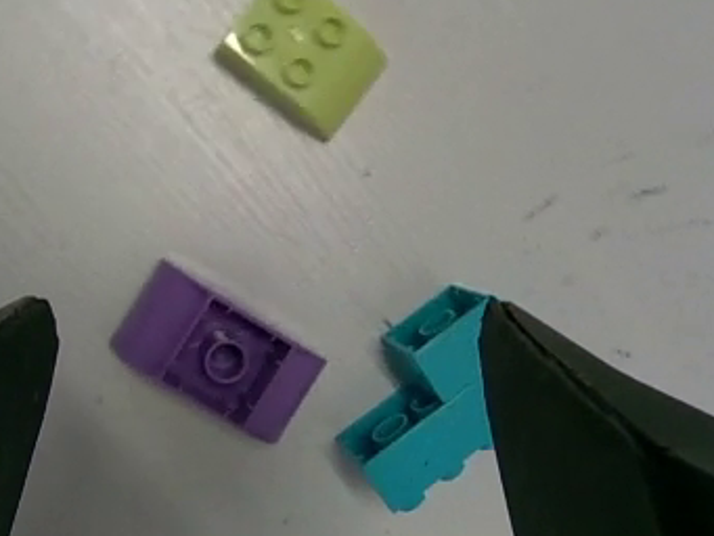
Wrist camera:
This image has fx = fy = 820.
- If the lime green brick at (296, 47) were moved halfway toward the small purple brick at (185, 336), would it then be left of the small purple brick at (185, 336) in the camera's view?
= no
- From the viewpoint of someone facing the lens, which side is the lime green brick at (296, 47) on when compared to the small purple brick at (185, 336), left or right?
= left
